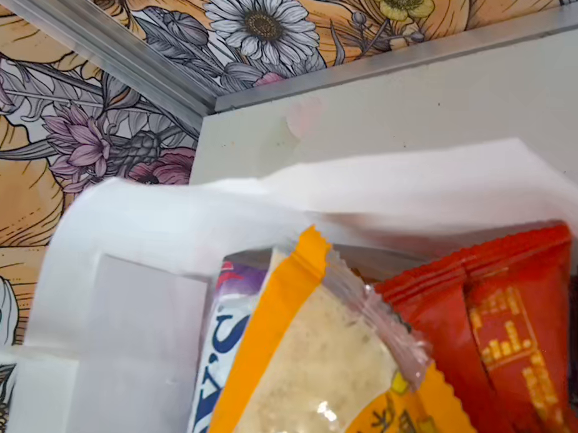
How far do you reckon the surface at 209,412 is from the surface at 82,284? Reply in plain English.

The Euclidean distance from the surface at 209,412 to the surface at 82,284 measures 2.2 inches.

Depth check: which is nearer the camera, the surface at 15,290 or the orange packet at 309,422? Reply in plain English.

Of the surface at 15,290 and the orange packet at 309,422, the shallower in depth is the orange packet at 309,422.

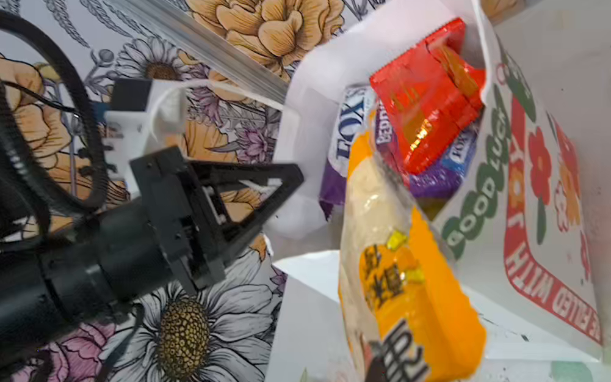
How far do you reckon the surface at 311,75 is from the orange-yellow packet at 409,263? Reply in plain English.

The Euclidean distance from the surface at 311,75 to the orange-yellow packet at 409,263 measures 11.2 inches.

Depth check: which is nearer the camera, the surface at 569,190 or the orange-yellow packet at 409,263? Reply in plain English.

Of the surface at 569,190 and the orange-yellow packet at 409,263, the shallower in depth is the orange-yellow packet at 409,263.

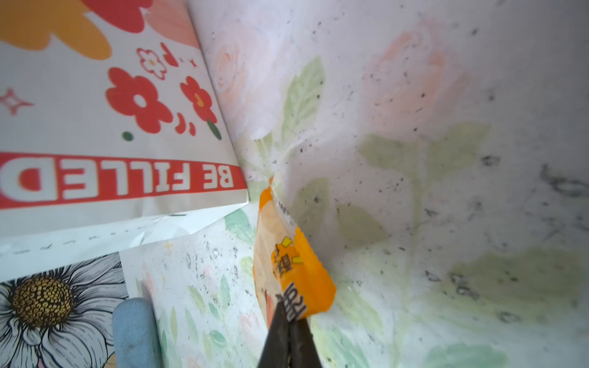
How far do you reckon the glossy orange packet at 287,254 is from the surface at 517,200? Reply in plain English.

The Euclidean distance from the glossy orange packet at 287,254 to the surface at 517,200 measures 3.8 inches.

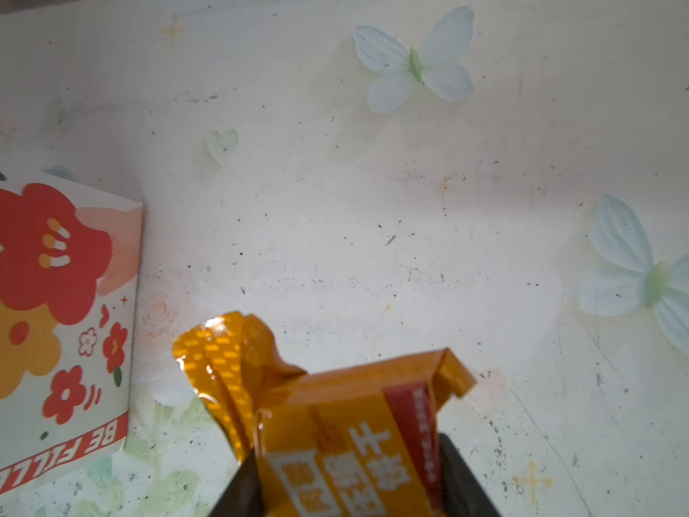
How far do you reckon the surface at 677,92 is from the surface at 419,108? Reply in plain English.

The Euclidean distance from the surface at 677,92 to the surface at 419,108 measures 7.4 inches.

